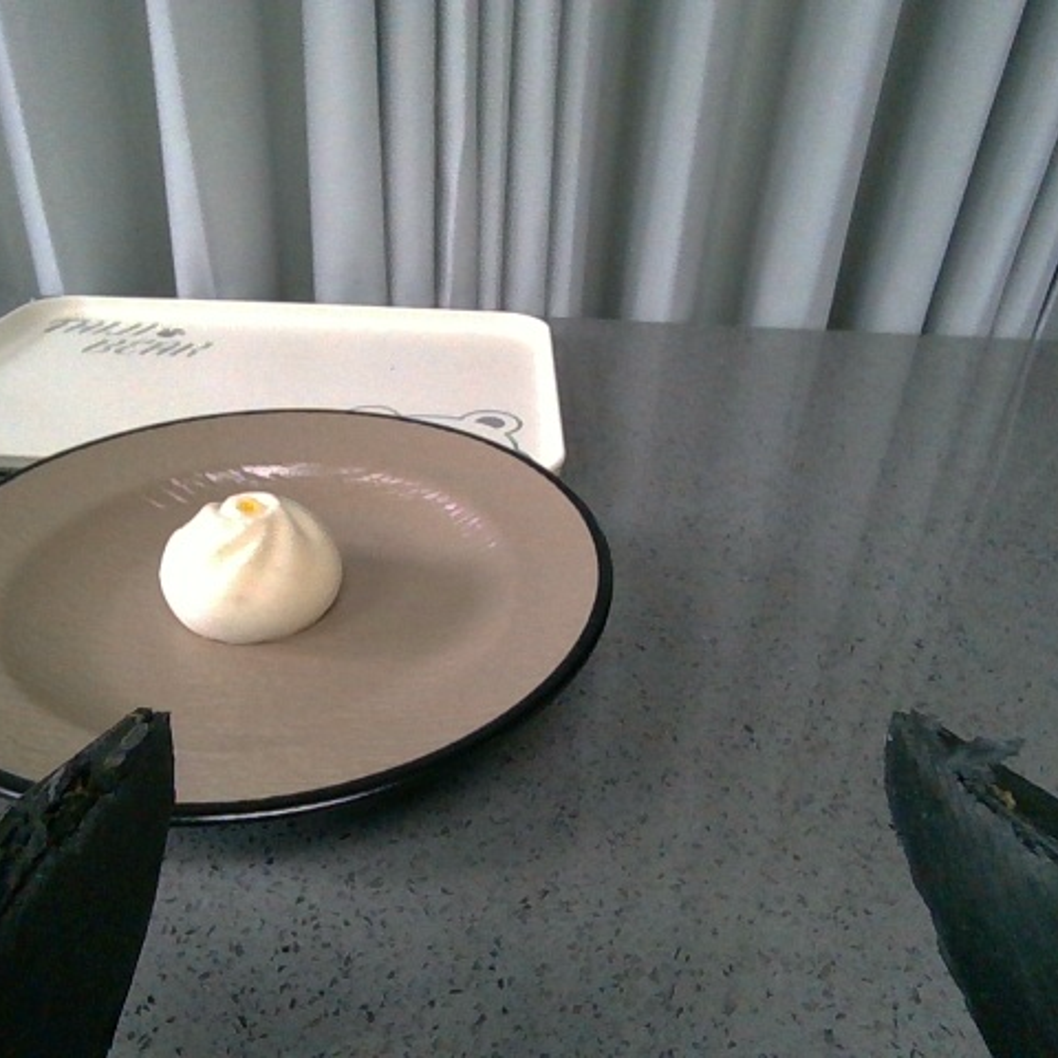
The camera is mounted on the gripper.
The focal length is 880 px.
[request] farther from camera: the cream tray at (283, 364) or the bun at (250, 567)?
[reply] The cream tray lies farther out.
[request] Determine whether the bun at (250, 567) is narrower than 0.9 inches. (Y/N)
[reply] N
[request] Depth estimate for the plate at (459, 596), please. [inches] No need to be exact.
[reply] Around 12 inches.
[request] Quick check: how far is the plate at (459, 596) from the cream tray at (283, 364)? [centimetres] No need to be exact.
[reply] Just about 33 centimetres.
